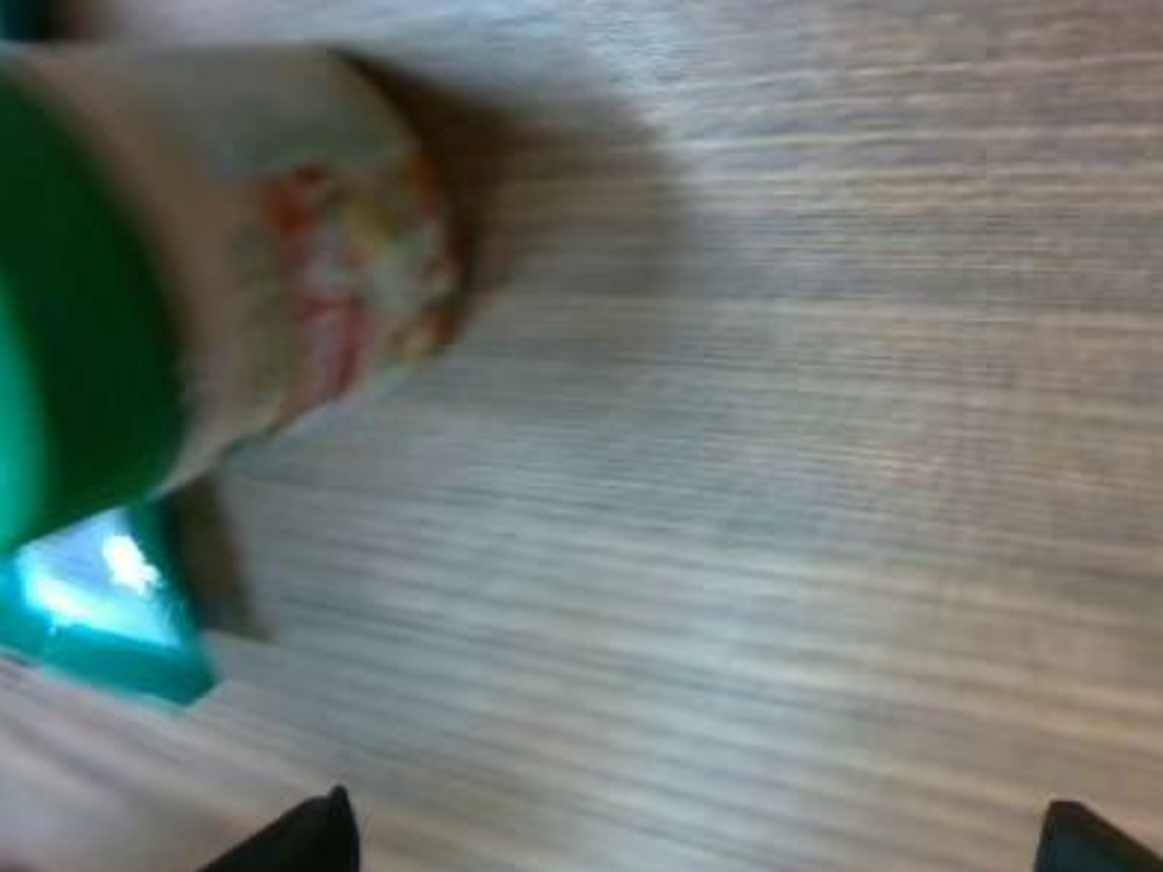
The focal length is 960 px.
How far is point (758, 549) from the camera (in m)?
0.18
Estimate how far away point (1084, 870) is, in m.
0.08
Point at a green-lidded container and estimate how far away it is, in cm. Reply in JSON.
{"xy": [110, 260], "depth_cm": 11.8}
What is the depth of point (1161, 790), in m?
0.16
